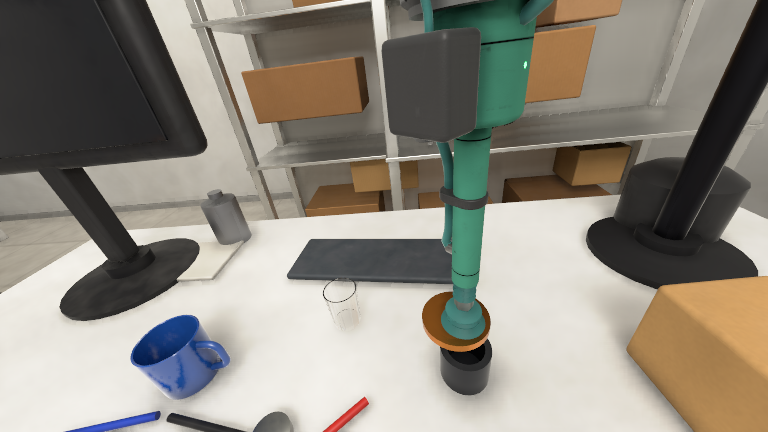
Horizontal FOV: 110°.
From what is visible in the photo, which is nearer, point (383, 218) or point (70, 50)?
point (70, 50)

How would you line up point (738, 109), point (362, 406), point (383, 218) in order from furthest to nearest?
1. point (383, 218)
2. point (738, 109)
3. point (362, 406)

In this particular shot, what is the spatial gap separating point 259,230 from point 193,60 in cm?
235.8

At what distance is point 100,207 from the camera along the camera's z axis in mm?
632

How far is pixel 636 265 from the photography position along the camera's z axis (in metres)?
0.54

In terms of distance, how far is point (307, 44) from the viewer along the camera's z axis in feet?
4.84

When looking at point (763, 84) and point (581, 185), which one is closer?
point (763, 84)

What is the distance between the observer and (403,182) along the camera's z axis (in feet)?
4.78

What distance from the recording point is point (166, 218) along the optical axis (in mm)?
2872

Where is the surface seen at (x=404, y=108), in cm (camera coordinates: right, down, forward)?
(0.8, -4.2, 10.8)

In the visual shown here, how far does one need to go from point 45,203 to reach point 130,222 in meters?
1.30

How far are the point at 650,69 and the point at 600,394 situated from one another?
155.3 cm

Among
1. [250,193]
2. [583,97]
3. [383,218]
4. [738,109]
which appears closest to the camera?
[738,109]

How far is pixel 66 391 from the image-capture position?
0.47m

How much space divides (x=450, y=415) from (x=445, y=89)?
1.401ft

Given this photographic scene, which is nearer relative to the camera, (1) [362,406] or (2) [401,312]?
(1) [362,406]

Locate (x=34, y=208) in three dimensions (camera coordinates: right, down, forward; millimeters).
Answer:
(-4111, -88, 3220)

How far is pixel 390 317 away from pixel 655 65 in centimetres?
165.2

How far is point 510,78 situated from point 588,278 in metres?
0.60

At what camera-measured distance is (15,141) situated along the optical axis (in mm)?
519

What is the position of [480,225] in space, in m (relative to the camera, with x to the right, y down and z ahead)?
(0.056, 0.005, 0.158)

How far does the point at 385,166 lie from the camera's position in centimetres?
141.7

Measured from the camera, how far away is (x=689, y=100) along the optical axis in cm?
155.7
